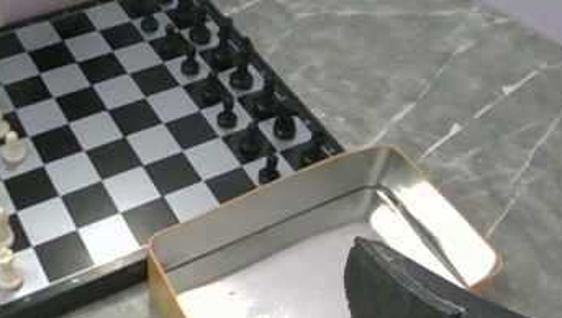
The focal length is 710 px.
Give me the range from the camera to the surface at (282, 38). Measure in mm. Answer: 647 mm.
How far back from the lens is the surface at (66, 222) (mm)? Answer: 462 mm.
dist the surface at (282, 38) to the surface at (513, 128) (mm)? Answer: 206 mm.
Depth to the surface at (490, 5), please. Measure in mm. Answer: 717 mm.
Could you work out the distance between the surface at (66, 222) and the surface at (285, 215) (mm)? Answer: 148 mm.
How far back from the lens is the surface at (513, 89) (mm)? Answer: 636 mm.
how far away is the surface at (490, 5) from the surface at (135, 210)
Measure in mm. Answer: 421 mm.
